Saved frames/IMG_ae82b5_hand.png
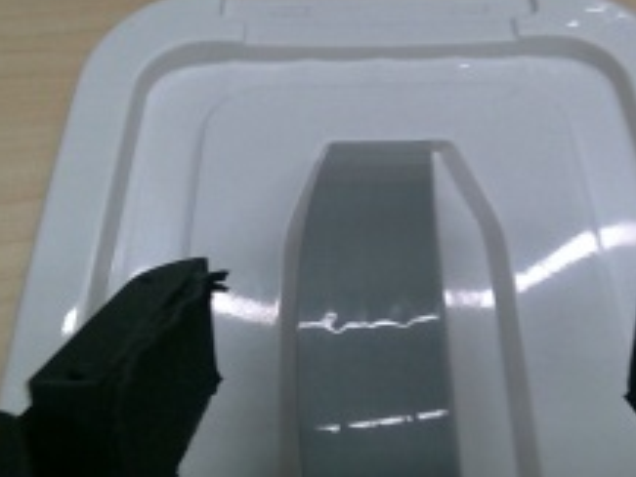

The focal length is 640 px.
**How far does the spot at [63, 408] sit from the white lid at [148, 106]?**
0.133 meters

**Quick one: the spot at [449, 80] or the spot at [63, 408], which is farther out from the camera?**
the spot at [449, 80]

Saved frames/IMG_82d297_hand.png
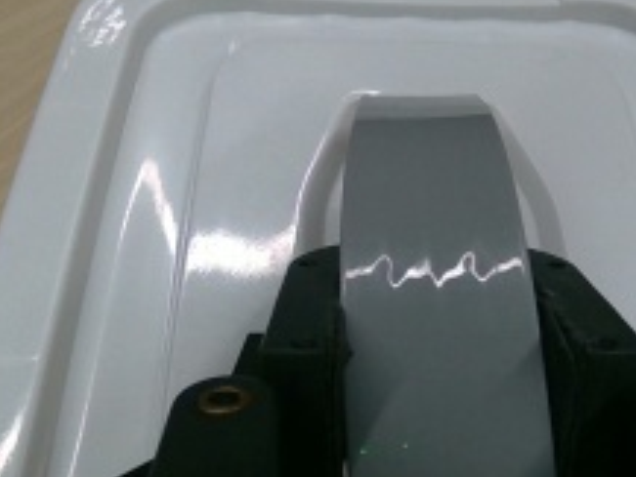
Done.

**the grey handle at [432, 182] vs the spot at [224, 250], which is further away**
the spot at [224, 250]

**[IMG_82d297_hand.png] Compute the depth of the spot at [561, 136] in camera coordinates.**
0.175 meters

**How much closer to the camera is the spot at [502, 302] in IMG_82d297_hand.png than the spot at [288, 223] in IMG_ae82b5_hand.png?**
0.080 meters

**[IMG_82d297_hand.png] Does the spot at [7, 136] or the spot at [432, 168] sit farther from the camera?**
the spot at [7, 136]

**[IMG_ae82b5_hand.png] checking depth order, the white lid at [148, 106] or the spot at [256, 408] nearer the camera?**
the spot at [256, 408]

